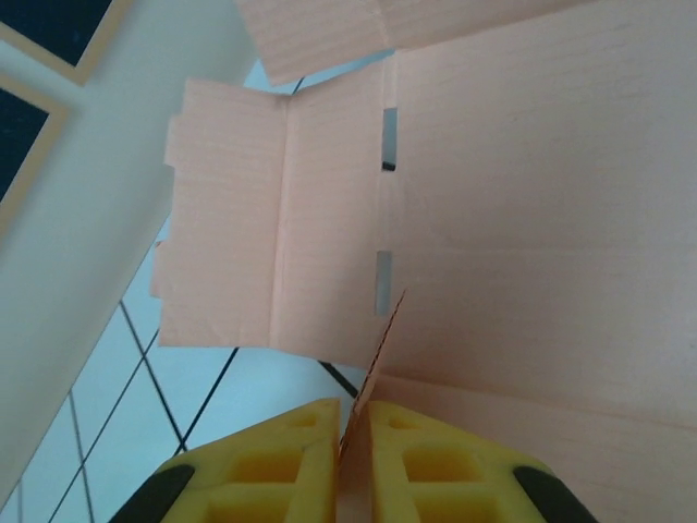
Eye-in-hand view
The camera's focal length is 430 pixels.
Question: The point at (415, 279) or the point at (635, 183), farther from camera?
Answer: point at (415, 279)

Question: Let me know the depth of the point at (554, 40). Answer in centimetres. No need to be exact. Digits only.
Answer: 11

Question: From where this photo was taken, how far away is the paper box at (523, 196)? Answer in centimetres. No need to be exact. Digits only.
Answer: 11

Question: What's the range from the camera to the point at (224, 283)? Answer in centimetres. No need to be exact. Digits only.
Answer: 15

